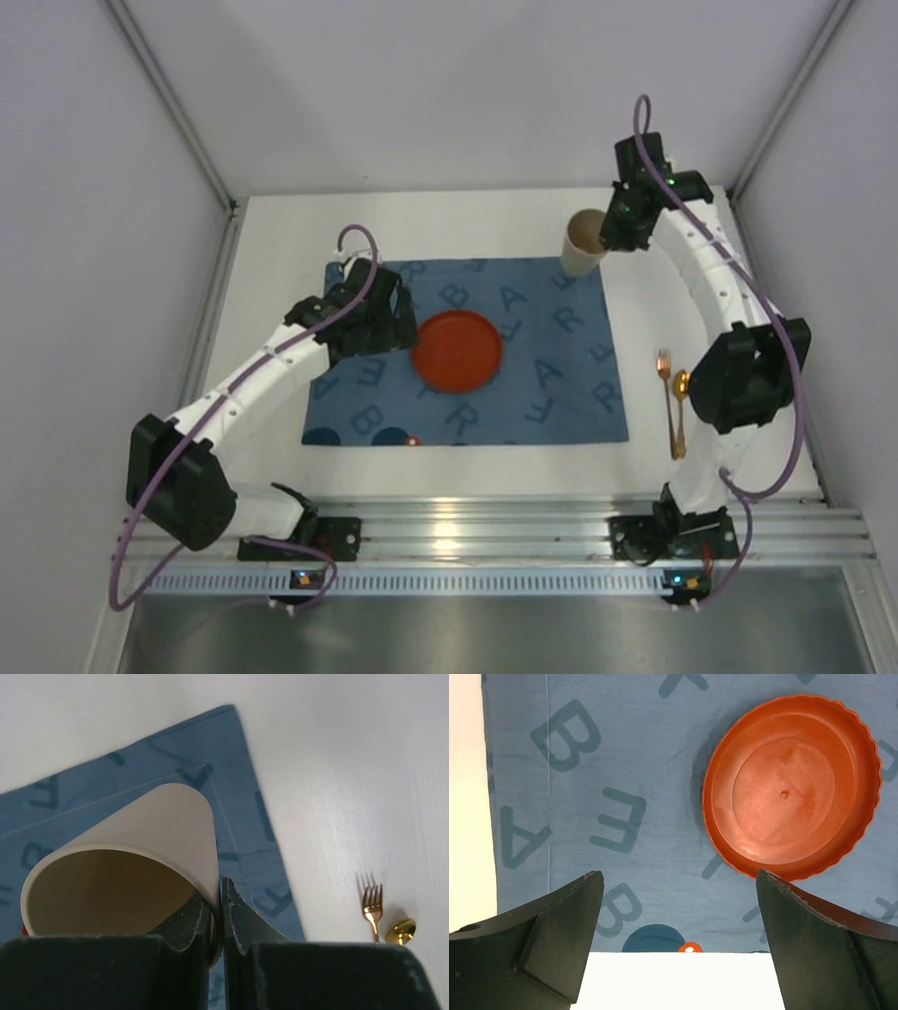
From the end effector fingertips to the orange plate at column 793, row 796 it is 18.2 cm.
